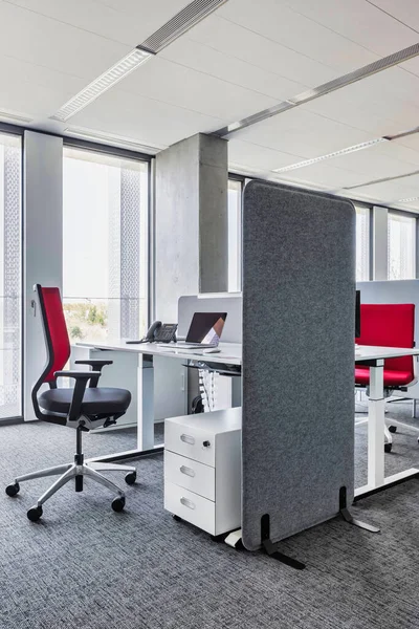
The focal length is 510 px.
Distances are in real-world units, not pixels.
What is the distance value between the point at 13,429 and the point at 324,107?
3204 mm

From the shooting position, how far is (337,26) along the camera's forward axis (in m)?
2.56

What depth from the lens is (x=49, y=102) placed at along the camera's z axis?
3441 millimetres

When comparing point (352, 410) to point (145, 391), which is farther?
point (145, 391)

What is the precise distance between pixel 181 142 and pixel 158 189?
48 centimetres

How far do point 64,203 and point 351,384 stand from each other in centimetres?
304

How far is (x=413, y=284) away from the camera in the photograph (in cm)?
397

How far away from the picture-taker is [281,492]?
176cm

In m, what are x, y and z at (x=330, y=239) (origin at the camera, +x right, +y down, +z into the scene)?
(0.46, -0.29, 1.94)

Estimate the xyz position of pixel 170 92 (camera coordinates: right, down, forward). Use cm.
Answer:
(-26, -146, 333)

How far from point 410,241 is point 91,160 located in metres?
5.13

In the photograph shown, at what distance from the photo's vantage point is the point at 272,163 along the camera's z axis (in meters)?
4.92

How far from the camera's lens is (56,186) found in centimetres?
404

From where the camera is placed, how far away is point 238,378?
3354 millimetres

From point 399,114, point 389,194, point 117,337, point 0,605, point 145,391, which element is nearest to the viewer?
point 0,605

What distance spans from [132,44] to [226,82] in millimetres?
695

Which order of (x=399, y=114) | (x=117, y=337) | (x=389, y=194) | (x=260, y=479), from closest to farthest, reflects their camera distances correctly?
1. (x=260, y=479)
2. (x=399, y=114)
3. (x=117, y=337)
4. (x=389, y=194)

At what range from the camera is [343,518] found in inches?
79.1

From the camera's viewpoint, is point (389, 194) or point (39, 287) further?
point (389, 194)

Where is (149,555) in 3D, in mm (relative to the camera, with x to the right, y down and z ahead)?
(-204, 815, 1720)

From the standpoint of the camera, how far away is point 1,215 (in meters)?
3.89

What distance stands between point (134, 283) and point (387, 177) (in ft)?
9.95
